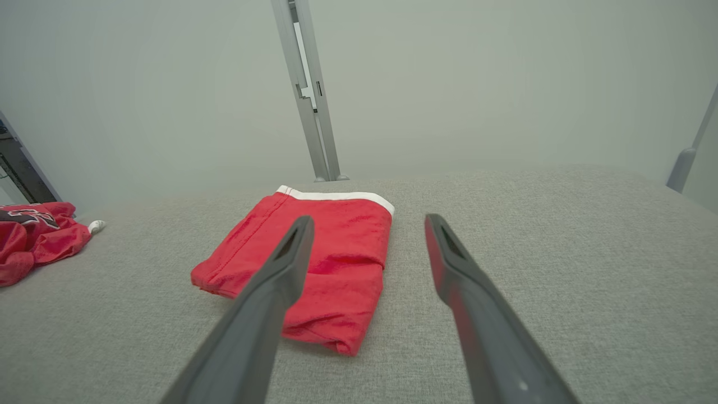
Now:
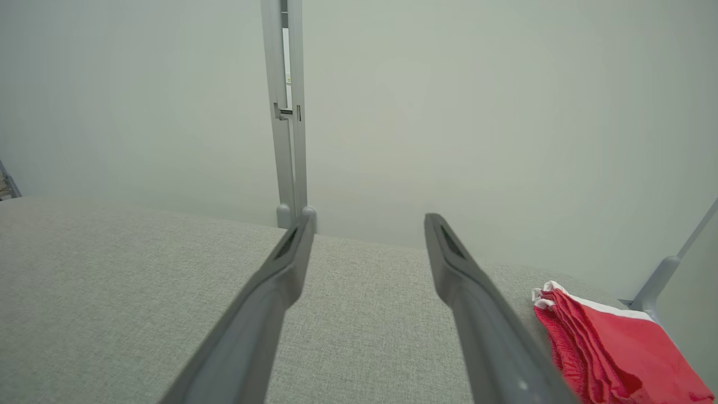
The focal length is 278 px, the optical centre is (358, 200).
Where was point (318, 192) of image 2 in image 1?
[348, 159]
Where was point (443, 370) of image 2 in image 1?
[501, 221]
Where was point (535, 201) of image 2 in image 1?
[548, 120]
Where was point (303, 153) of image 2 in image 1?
[329, 125]
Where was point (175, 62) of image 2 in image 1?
[203, 69]
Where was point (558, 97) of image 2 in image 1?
[548, 18]
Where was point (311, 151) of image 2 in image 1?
[336, 122]
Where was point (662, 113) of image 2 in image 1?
[646, 10]
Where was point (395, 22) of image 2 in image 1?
out of view
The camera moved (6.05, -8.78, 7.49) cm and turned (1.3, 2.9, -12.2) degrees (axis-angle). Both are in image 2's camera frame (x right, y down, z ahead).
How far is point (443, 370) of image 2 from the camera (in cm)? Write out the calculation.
In image 1: (501, 221)
Lens distortion: small
With the camera's turn undone = (501, 221) rotated by (-1.3, -2.9, 12.2) degrees = (476, 254)
Disparity in y = 254 - 370 = -116 px
Pixels from centre = 254 - 200 = 54 px
Depth = (focal length * move down - pixels from centre * move ahead) / disparity = (278 * (-8.78) - 54 * 7.49) / (-116) = (-2440.84 - 404.46) / (-116) = -2845.3 / (-116) = 24.5 cm
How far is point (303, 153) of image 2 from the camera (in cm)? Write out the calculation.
In image 1: (329, 125)
Lens distortion: small
With the camera's turn undone = (329, 125) rotated by (-1.3, -2.9, 12.2) degrees = (331, 125)
Disparity in x = 331 - 303 = 28 px
Pixels from centre = 331 - 358 = -27 px
Depth = (focal length * move right - pixels from centre * move ahead) / disparity = (278 * 6.05 - (-27) * 7.49) / 28 = (1681.9 - (-202.23)) / 28 = 1884.13 / 28 = 67.3 cm
